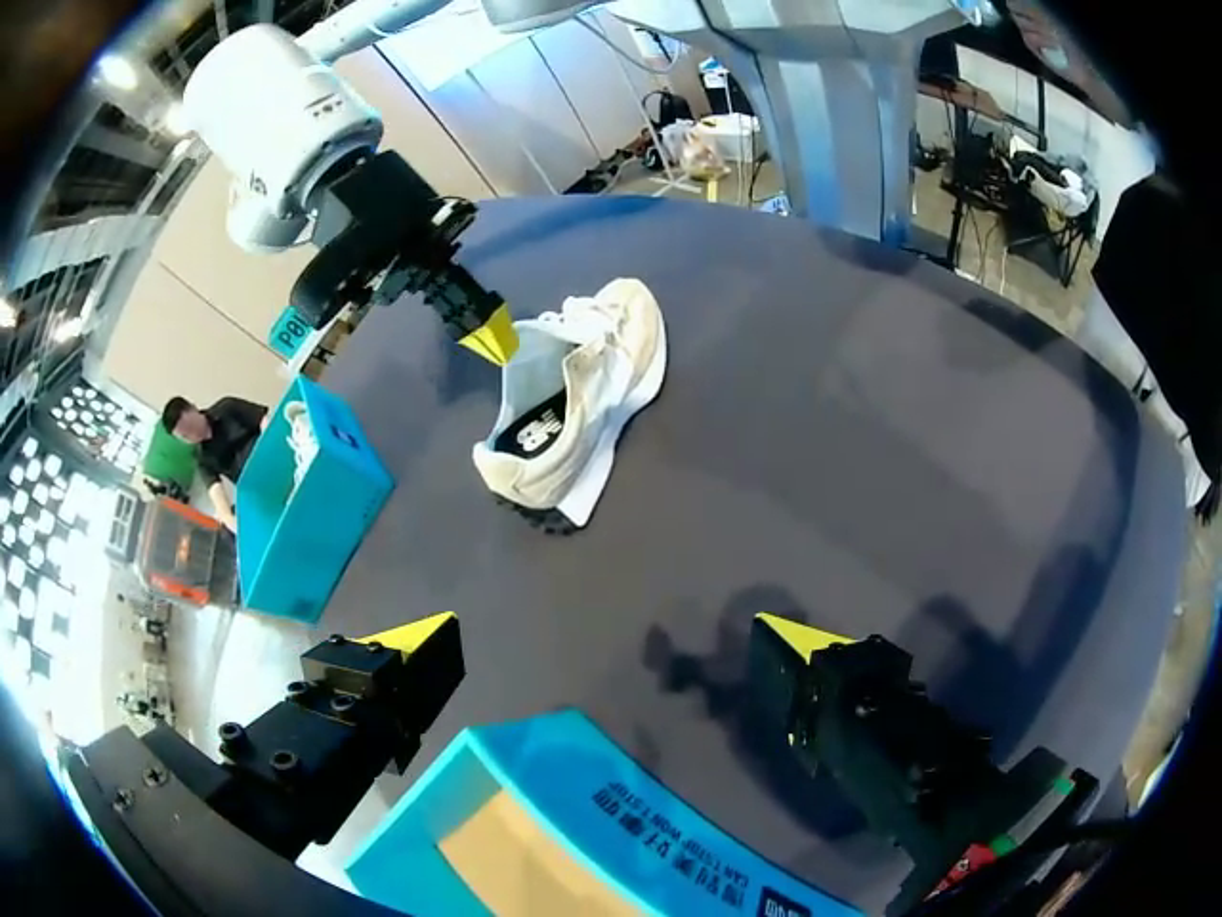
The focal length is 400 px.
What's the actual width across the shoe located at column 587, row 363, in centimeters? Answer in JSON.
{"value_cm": 13.3}
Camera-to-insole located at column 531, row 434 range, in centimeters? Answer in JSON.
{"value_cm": 35.9}
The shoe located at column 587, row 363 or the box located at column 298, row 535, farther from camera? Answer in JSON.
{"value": "box"}
